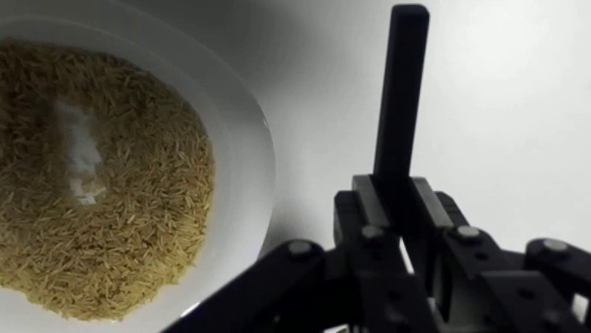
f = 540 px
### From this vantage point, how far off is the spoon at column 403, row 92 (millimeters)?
Close to 157 mm.

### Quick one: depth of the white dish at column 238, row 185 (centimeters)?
It's about 30.2 cm away.

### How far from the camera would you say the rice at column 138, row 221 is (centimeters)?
It's 31.1 cm away.

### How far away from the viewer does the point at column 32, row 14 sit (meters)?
Looks like 0.270 m.

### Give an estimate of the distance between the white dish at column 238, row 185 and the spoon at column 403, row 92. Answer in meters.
The distance is about 0.162 m.

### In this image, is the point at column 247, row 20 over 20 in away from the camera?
No.

